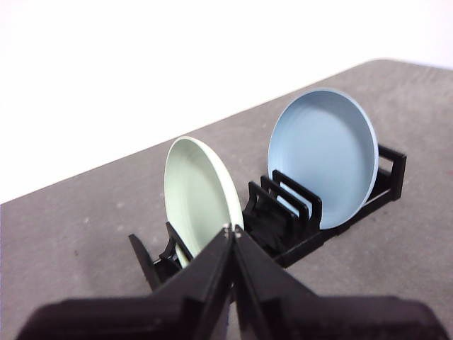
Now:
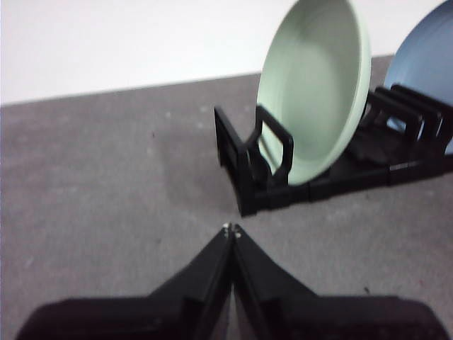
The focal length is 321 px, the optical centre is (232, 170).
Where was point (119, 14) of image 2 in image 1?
[14, 126]
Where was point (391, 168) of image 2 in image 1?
[283, 255]
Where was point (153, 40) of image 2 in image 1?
[54, 140]
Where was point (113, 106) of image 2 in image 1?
[28, 220]
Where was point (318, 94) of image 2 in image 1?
[212, 214]
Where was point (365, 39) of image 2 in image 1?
[231, 195]
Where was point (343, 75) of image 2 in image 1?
[225, 207]
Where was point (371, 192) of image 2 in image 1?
hidden
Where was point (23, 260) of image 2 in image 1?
out of view
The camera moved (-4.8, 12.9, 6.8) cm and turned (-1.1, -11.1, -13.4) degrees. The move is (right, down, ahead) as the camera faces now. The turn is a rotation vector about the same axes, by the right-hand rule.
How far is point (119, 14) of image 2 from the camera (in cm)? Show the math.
In image 1: (14, 126)
Lens distortion: small
Without the rotation = (14, 126) rotated by (1.1, 11.1, 13.4) degrees = (109, 86)
Disparity in y = 86 - 14 = 72 px
Pixels from centre = 86 - 170 = -84 px
Depth = (focal length * move down - pixels from centre * move ahead) / disparity = (321 * 12.9 - (-84) * 6.8) / 72 = (4140.9 - (-571.2)) / 72 = 4712.1 / 72 = 65.4 cm
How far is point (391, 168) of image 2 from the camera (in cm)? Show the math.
In image 1: (283, 255)
Lens distortion: small
Without the rotation = (283, 255) rotated by (1.1, 11.1, 13.4) degrees = (327, 269)
Disparity in y = 269 - 168 = 101 px
Pixels from centre = 269 - 170 = 99 px
Depth = (focal length * move down - pixels from centre * move ahead) / disparity = (321 * 12.9 - 99 * 6.8) / 101 = (4140.9 - 673.2) / 101 = 3467.7 / 101 = 34.3 cm
